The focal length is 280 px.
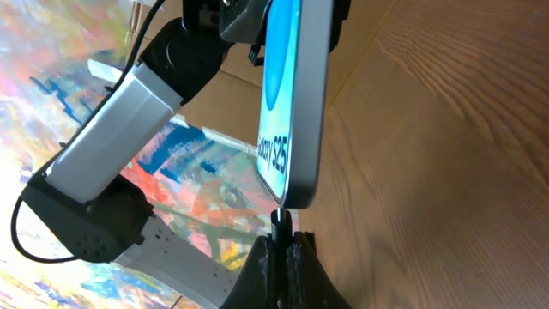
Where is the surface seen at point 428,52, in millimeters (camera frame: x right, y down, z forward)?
(276, -176, 487)

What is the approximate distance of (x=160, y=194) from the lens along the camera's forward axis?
109.8cm

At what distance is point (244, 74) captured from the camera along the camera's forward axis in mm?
815

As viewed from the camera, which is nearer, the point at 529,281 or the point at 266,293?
the point at 266,293

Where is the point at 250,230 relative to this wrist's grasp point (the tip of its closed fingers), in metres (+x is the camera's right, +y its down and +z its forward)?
(-0.089, 0.297, 1.098)

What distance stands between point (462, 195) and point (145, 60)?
0.371 meters

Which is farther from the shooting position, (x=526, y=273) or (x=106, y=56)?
(x=106, y=56)

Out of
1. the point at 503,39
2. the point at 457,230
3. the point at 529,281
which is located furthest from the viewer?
the point at 503,39

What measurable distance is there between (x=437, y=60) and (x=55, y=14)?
931 mm

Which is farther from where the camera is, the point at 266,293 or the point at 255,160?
the point at 255,160

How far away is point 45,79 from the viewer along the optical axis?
845 millimetres

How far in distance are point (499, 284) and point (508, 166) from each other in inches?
4.66

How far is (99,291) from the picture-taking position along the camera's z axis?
5.045 feet

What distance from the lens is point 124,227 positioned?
1.131 ft

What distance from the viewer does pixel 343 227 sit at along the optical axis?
53.6 cm

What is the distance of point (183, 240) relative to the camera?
40.8 centimetres

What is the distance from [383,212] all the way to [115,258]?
1.275 ft

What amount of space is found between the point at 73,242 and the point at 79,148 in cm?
11.9

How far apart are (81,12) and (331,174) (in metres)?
0.783

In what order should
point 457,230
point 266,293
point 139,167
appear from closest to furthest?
point 266,293 < point 457,230 < point 139,167

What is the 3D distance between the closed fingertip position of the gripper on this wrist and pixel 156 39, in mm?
222

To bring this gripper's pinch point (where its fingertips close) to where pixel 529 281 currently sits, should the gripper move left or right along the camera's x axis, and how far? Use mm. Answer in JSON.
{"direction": "right", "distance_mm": 221}

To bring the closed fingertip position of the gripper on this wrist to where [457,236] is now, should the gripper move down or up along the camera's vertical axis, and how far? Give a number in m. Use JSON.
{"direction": "down", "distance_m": 0.059}

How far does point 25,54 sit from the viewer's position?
80.7 centimetres

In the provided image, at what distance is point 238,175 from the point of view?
103.3cm

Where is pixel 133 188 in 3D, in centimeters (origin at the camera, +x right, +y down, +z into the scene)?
(-18.9, 4.8, 37.8)

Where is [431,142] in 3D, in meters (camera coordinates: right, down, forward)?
(0.232, -0.016, 0.401)
